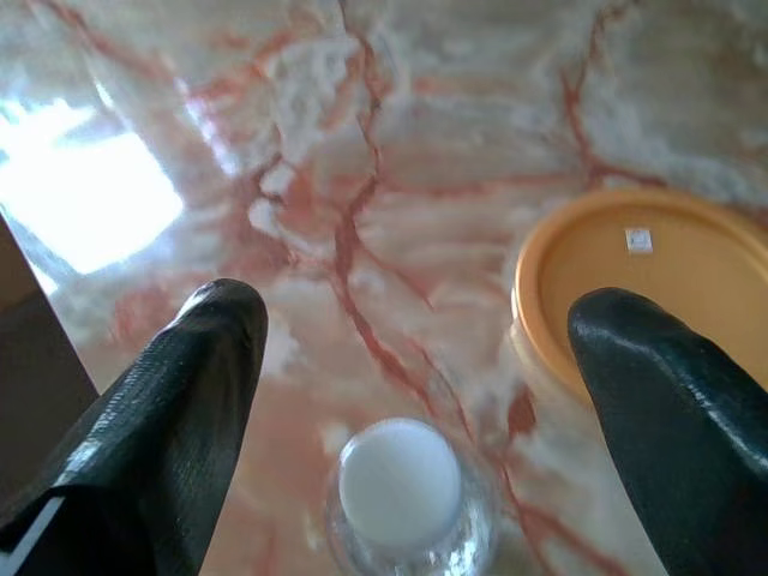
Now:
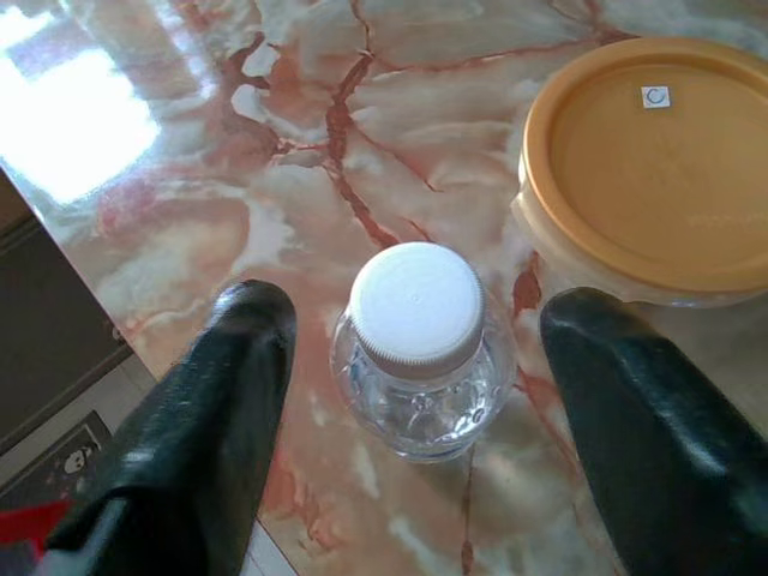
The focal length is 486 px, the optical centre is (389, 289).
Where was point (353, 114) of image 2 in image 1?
[360, 233]
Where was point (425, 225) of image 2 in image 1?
[424, 343]
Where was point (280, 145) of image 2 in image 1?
[290, 259]
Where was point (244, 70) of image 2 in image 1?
[261, 185]
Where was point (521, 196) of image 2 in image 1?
[513, 328]
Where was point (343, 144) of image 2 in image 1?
[350, 261]
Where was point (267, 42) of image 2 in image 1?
[284, 161]
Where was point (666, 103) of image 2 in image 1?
[648, 245]
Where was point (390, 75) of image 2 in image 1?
[395, 197]
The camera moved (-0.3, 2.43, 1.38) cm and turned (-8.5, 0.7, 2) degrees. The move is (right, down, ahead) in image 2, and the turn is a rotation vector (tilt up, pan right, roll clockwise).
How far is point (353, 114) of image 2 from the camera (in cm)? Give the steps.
Match in image 1: (360, 233)
Lens distortion: small
Without the rotation = (360, 233) rotated by (8.5, -0.7, -2) degrees = (350, 159)
Parallax in y = 159 - 114 = 45 px
Pixels from centre = 159 - 289 = -130 px
Depth = (focal length · move down - pixels from centre · move ahead) / parallax = (486 · 2.43 - (-130) · 1.38) / 45 = (1180.98 - (-179.4)) / 45 = 1360.38 / 45 = 30.2 cm
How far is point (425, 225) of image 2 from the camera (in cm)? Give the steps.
Match in image 1: (424, 343)
Lens distortion: small
Without the rotation = (424, 343) rotated by (8.5, -0.7, -2) degrees = (418, 270)
Parallax in y = 270 - 225 = 45 px
Pixels from centre = 270 - 289 = -19 px
Depth = (focal length · move down - pixels from centre · move ahead) / parallax = (486 · 2.43 - (-19) · 1.38) / 45 = (1180.98 - (-26.22)) / 45 = 1207.2 / 45 = 26.8 cm
